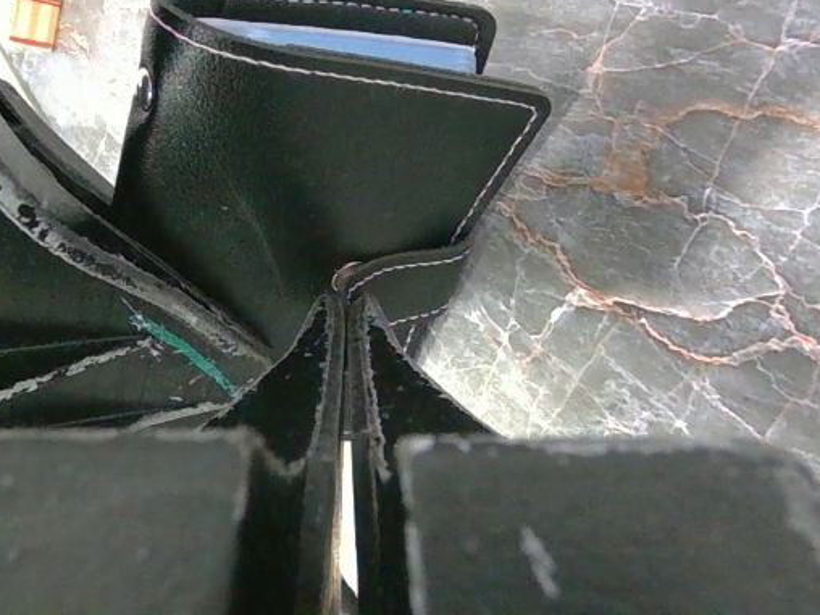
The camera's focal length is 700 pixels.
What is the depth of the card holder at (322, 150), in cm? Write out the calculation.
True size ~ 7.4 cm
Opposite edges: (127, 135), (493, 196)
Size in the image = sqrt((493 - 127)**2 + (196 - 135)**2) = 371 px
Distance = focal length * true size / size in the image = 700 * 7.4 / 371 = 14.0 cm
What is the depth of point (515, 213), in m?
0.16
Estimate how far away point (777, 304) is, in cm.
12.6
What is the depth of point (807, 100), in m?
0.12
